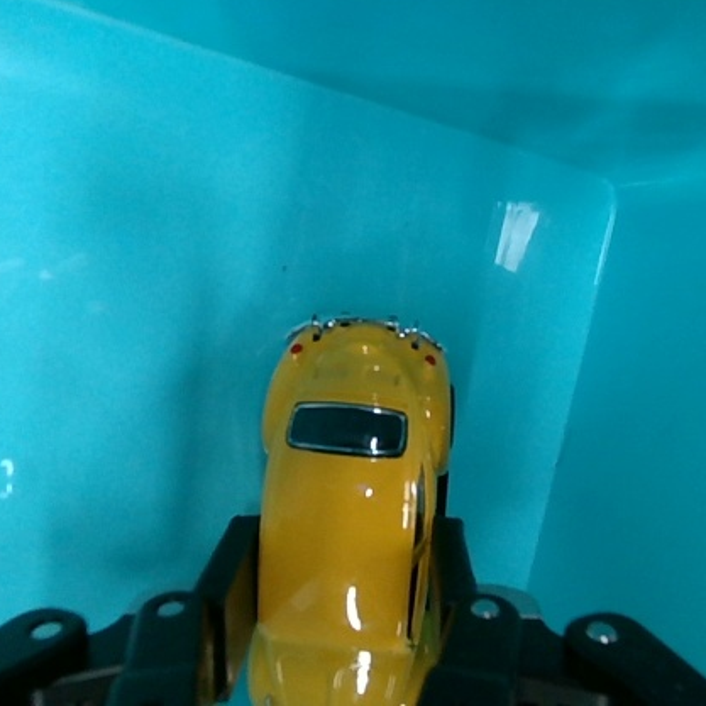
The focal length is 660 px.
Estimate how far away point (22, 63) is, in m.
0.146
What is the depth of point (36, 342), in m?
0.154
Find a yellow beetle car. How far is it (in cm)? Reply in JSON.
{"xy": [346, 522], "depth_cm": 13.7}
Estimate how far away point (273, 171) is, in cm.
16.8
